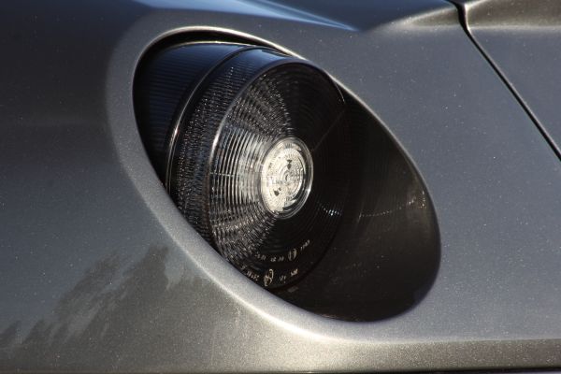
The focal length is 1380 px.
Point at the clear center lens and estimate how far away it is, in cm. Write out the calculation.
Position in the image: (286, 177)
Endpoints: (280, 217), (292, 137)
Apparent size = sqrt((292 - 280)^2 + (217 - 137)^2) = 81 px
Physical size ≈ 4.2 cm
Depth = focal length * physical size / apparent size = 1380 * 4.2 / 81 = 71.6 cm
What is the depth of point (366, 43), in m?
0.805
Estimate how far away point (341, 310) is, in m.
0.735
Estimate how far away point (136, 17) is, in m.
0.712
